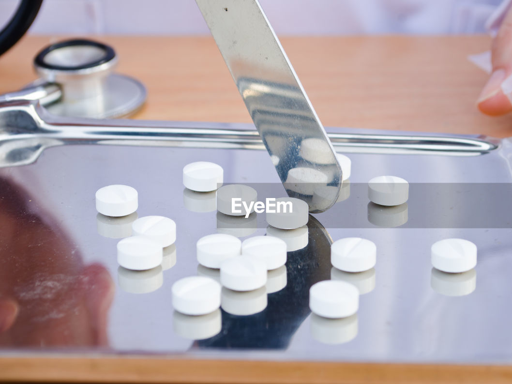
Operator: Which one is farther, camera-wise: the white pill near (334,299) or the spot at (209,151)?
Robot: spot at (209,151)
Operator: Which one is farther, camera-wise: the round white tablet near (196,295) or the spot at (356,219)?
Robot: spot at (356,219)
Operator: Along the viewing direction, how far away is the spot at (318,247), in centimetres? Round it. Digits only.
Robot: 28
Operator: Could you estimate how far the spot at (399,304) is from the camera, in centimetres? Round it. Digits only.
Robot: 25
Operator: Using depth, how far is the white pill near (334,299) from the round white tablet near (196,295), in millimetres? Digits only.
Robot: 34
